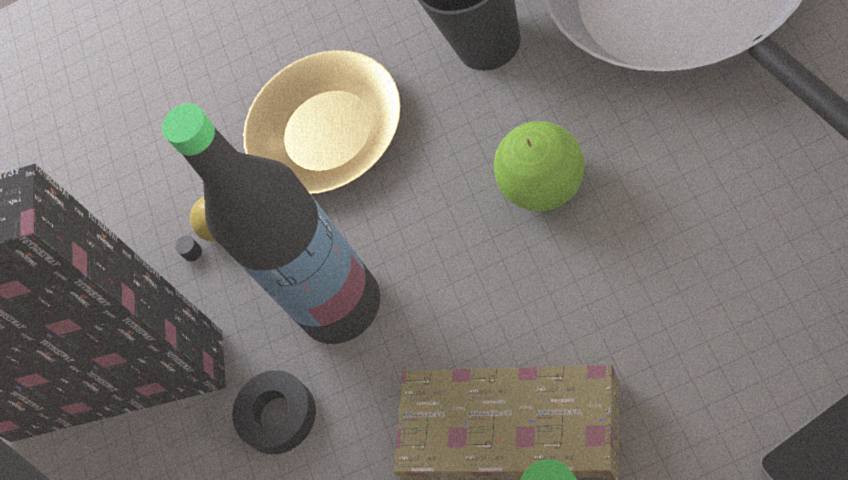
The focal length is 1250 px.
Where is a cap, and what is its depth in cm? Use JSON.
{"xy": [188, 248], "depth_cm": 113.3}
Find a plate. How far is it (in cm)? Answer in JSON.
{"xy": [325, 118], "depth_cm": 117.0}
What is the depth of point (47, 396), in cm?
104.2
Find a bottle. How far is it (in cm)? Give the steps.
Location: (277, 232)
Endpoints: (231, 255), (304, 186)
Span in the image = √((304 - 231)² + (255 - 186)²) = 100 px
Real span ≈ 7.4 cm
Depth = focal length × real span / span in the image = 1250 × 7.4 / 100 = 92.5 cm
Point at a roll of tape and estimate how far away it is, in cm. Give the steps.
Location: (260, 398)
Endpoints: (245, 384), (302, 441)
Span in the image = √((302 - 245)² + (441 - 384)²) = 81 px
Real span ≈ 7.0 cm
Depth = focal length × real span / span in the image = 1250 × 7.0 / 81 = 108.0 cm
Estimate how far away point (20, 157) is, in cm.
126.4
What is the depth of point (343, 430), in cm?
102.8
